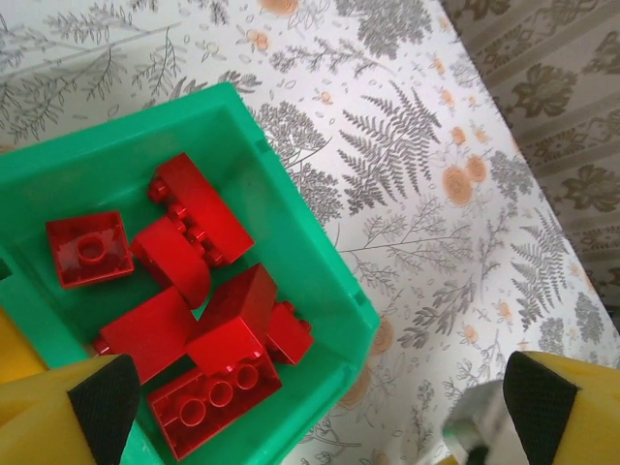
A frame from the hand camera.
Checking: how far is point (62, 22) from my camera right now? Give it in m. 0.219 m
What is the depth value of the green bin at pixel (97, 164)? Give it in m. 0.153 m
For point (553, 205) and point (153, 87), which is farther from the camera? Point (553, 205)
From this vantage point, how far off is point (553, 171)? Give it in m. 0.498 m
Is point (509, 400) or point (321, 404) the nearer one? Point (509, 400)
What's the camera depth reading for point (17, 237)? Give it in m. 0.176 m
